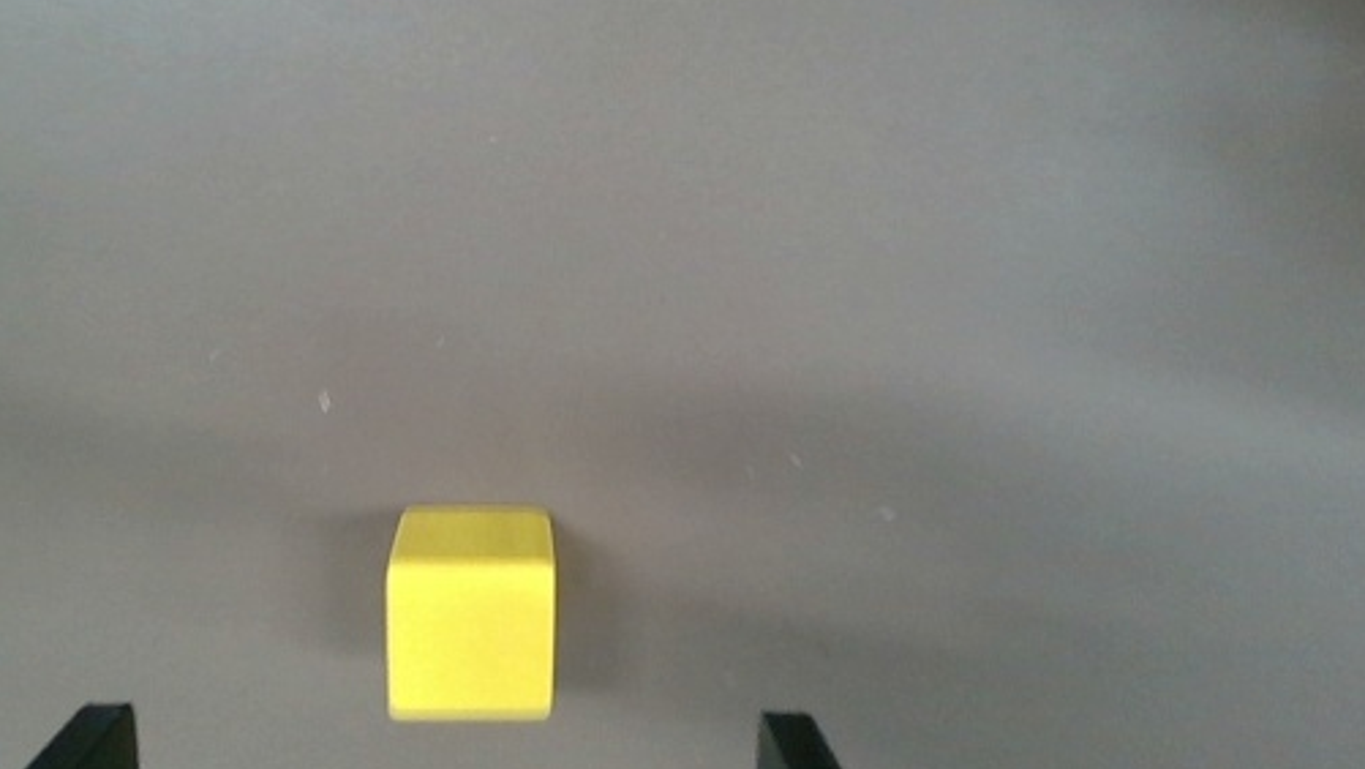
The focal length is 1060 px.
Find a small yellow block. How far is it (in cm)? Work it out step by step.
Pixel: (469, 568)
Endpoints: (471, 508), (471, 718)
Size in pixels = 718 - 508 = 210 px
Actual size ≈ 6.6 cm
Distance from the camera = focal length × actual size / size in pixels = 1060 × 6.6 / 210 = 33.3 cm
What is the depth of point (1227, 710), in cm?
36.4
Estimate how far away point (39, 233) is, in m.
0.339
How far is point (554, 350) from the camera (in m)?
0.344
